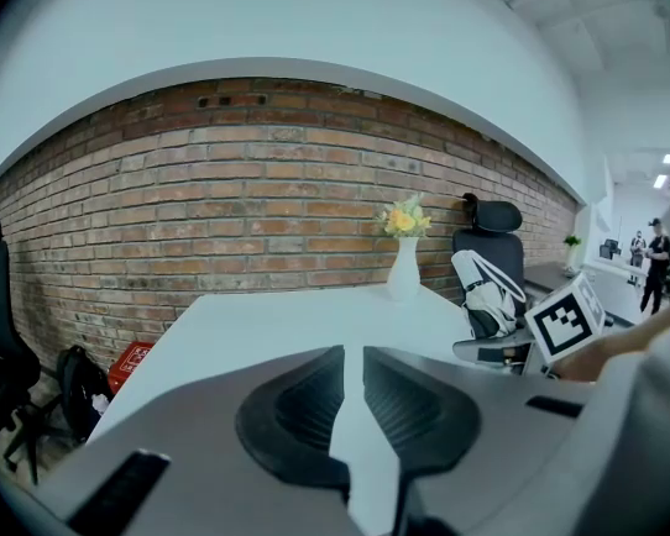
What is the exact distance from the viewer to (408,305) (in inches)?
21.55

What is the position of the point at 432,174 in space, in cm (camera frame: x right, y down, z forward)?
(38.3, -37.2, 63.2)

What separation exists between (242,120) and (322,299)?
0.631m

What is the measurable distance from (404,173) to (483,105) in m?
0.458

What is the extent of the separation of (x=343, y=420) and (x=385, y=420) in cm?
18.6

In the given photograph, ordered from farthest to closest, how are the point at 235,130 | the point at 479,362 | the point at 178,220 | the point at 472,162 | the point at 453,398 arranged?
1. the point at 472,162
2. the point at 178,220
3. the point at 235,130
4. the point at 479,362
5. the point at 453,398

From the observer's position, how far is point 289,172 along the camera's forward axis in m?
0.541

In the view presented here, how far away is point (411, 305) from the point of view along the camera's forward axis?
0.547 m

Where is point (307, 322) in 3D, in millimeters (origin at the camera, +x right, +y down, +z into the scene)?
(-72, 141, 470)

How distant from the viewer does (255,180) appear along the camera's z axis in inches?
20.83

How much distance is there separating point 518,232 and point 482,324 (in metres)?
1.167

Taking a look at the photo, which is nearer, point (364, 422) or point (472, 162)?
point (364, 422)

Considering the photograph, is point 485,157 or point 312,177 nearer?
point 312,177

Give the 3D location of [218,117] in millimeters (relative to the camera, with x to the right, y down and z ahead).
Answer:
(-384, -467, 443)

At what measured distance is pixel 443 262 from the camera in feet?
2.488

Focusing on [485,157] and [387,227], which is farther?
[485,157]

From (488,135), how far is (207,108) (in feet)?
3.729

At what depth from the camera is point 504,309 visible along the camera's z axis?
210 mm

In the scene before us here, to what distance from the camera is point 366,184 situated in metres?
0.597

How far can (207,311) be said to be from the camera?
0.489 m

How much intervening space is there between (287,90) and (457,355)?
2.669 feet

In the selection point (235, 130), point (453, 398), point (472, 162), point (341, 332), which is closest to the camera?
point (453, 398)

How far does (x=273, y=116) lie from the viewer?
1.566ft
